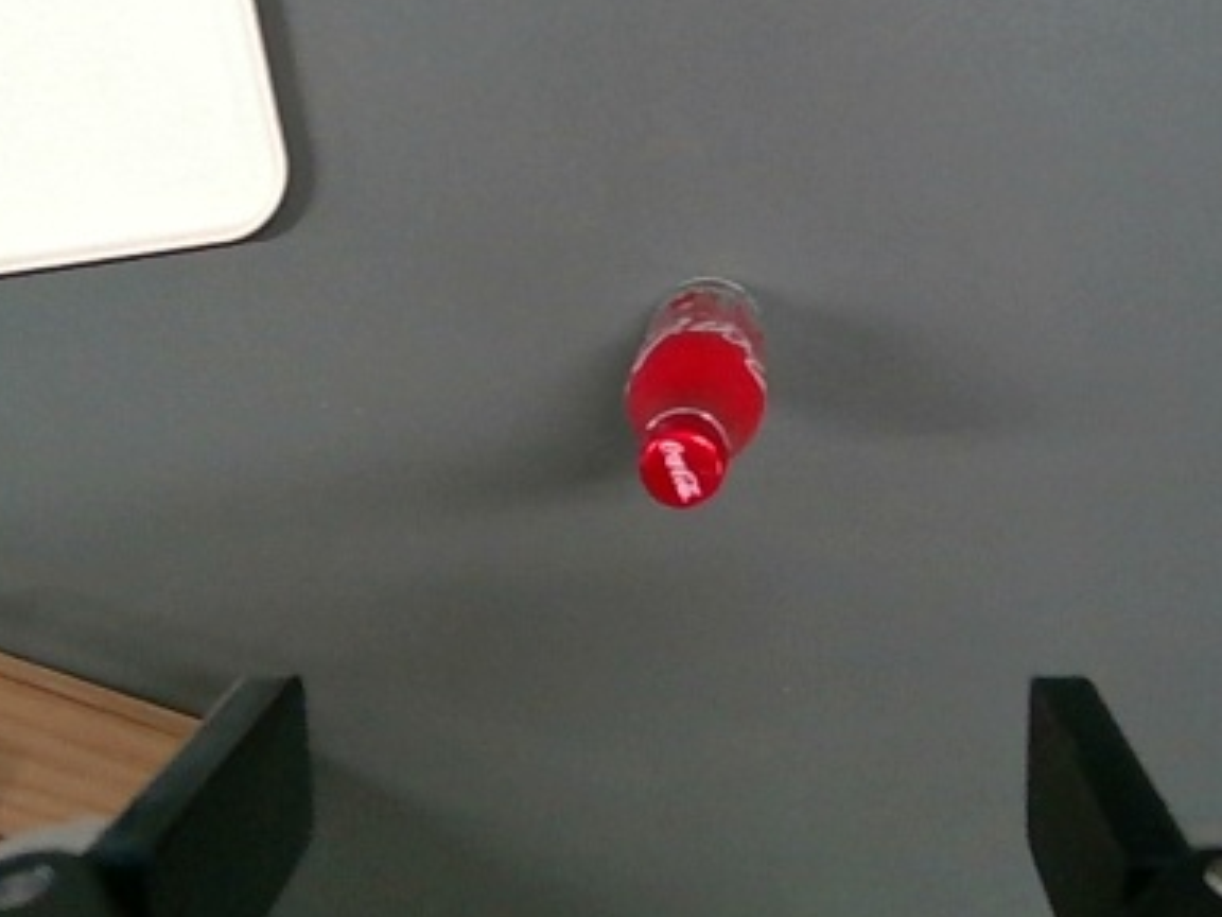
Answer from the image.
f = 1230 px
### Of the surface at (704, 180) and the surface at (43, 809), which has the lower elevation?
The surface at (704, 180).

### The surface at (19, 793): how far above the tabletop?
8.6 cm.

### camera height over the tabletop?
56.6 cm.

